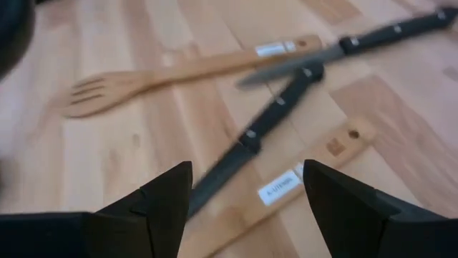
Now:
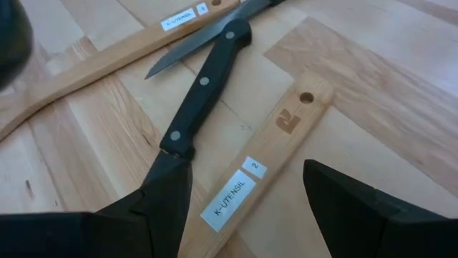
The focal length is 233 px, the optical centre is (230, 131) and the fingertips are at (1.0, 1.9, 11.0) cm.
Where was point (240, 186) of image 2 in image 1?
[289, 181]
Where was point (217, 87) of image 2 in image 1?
[286, 107]
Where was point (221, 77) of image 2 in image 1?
[291, 101]
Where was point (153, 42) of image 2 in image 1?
[248, 63]
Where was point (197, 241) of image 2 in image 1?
[251, 208]
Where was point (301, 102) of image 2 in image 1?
[349, 137]
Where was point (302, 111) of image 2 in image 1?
[348, 143]
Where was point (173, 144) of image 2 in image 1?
[248, 140]
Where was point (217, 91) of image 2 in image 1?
[285, 110]
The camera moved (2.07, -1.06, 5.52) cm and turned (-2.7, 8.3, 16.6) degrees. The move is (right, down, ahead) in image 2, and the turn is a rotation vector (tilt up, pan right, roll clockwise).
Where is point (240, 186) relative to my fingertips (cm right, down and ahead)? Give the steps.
Match in image 1: (289, 181)
Lens distortion: small
Corrected for the turn = (289, 181) rotated by (2.7, -8.3, -16.6) degrees = (264, 155)
Disparity in y = 155 − 186 = -31 px
Pixels from centre = 155 − 131 = 24 px
Depth = (focal length × move down − pixels from centre × move ahead) ÷ disparity = (233 × (-1.06) − 24 × 5.52) ÷ (-31) = (-246.98 − 132.48) ÷ (-31) = -379.46 ÷ (-31) = 12.2 cm
Right of the camera = (x − centre x) × depth ÷ focal length = (240 − 230) × 12.2 ÷ 233 = 0.5 cm
Down from the camera = (y − centre y) × depth ÷ focal length = (186 − 131) × 12.2 ÷ 233 = 2.9 cm
From the fingertips = (right, down, depth) − fingertips = (0.5, 2.9, 12.2) − (1.0, 1.9, 11.0) = (-0.5, 1.0, 1.2) cm
Between the fingers? maybe
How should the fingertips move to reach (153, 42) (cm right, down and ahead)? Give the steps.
Match in image 1: (248, 63)
Lens distortion: small
Corrected for the turn = (248, 63) rotated by (2.7, -8.3, -16.6) degrees = (192, 53)
Disparity in x = 192 − 153 = 39 px
Pixels from centre = 192 − 230 = -38 px
Depth = (focal length × move right − pixels from centre × move ahead) ÷ disparity = (233 × 2.07 − (-38) × 5.52) ÷ 39 = (482.31 − (-209.76)) ÷ 39 = 692.07 ÷ 39 = 17.7 cm
Right of the camera = (x − centre x) × depth ÷ focal length = (153 − 230) × 17.7 ÷ 233 = -5.8 cm
Down from the camera = (y − centre y) × depth ÷ focal length = (42 − 131) × 17.7 ÷ 233 = -6.8 cm
From the fingertips = (right, down, depth) − fingertips = (-5.8, -6.8, 17.7) − (1.0, 1.9, 11.0) = (-6.8, -8.7, 6.7) cm
Between the fingers? no
